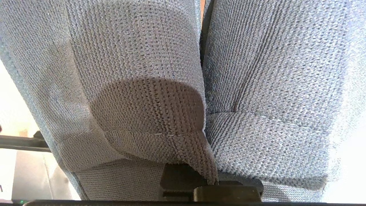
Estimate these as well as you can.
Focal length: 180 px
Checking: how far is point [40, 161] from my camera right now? Looks like 318 mm.
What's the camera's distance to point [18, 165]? The depth is 316 mm.
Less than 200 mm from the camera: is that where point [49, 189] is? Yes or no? no
